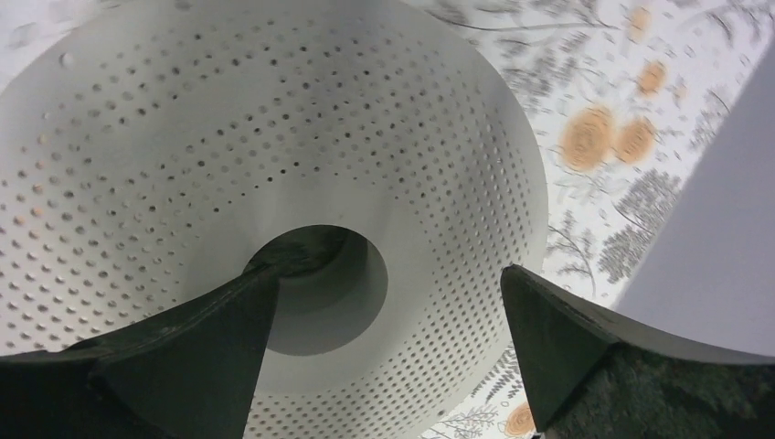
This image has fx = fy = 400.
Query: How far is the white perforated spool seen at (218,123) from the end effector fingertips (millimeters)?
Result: About 77mm straight-line.
